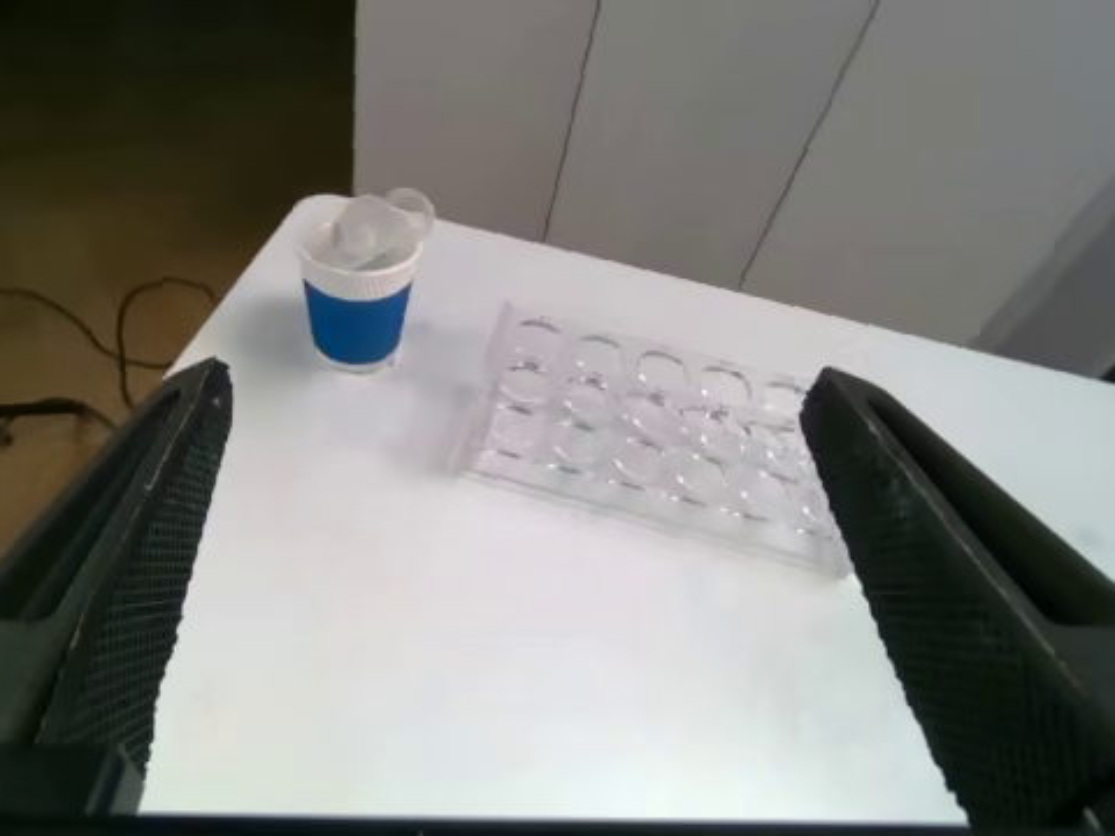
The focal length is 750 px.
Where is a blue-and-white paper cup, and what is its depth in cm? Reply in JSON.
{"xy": [354, 298], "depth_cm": 44.6}
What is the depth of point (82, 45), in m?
2.39
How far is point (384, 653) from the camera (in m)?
0.38
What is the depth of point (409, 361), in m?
0.51
